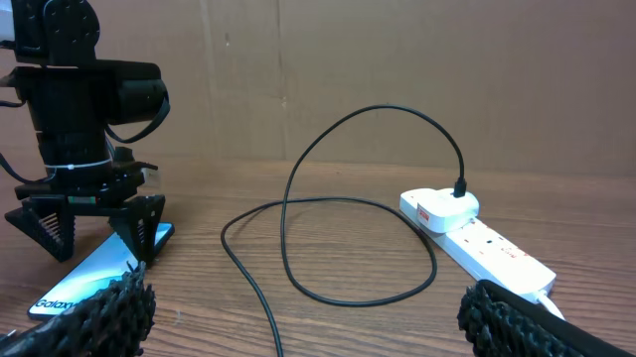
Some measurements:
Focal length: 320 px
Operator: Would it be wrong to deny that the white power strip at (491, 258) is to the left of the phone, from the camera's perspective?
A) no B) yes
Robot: A
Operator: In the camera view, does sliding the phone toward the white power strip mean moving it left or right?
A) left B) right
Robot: B
